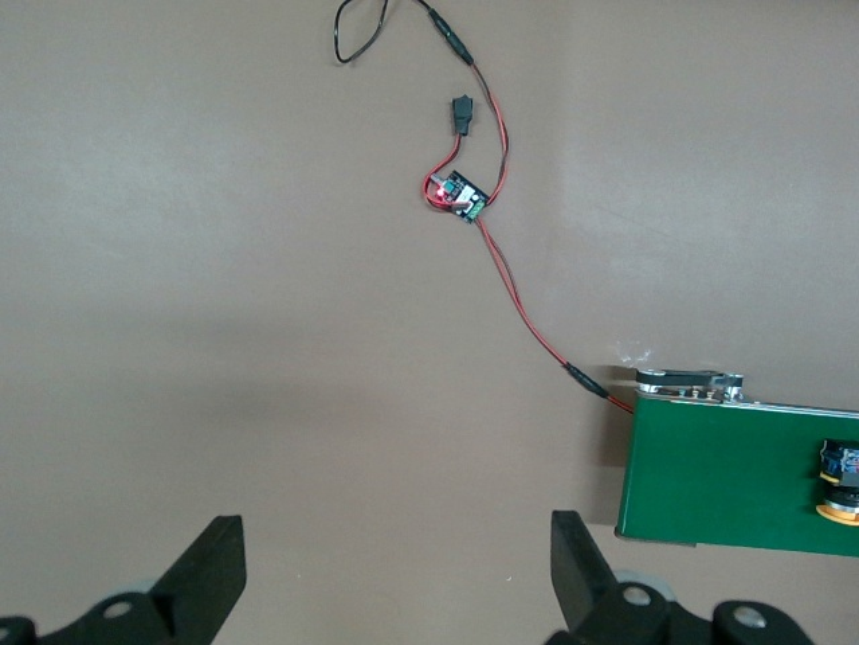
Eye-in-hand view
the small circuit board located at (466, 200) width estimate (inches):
1.4
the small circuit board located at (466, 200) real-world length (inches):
2.0
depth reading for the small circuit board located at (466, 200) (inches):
21.7
